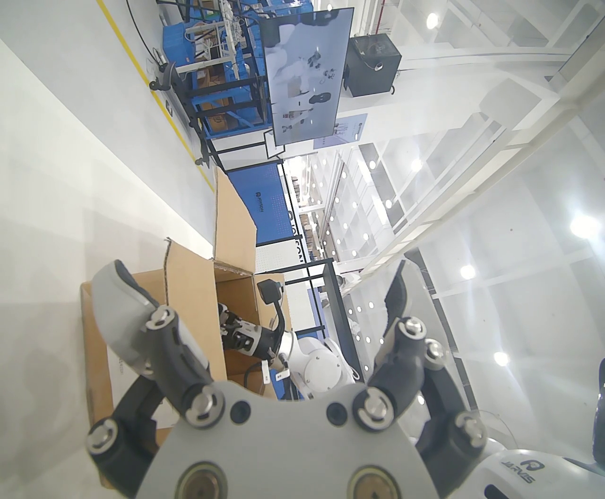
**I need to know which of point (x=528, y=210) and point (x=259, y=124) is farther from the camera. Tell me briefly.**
It's point (x=528, y=210).

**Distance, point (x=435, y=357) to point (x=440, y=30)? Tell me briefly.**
Just about 5.80 meters.

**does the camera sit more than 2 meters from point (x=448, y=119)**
Yep.

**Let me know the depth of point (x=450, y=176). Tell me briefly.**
Point (x=450, y=176) sits about 4.15 meters away.

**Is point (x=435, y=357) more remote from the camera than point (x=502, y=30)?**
Nope.

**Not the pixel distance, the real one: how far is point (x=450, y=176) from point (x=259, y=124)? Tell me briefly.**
~3.65 meters

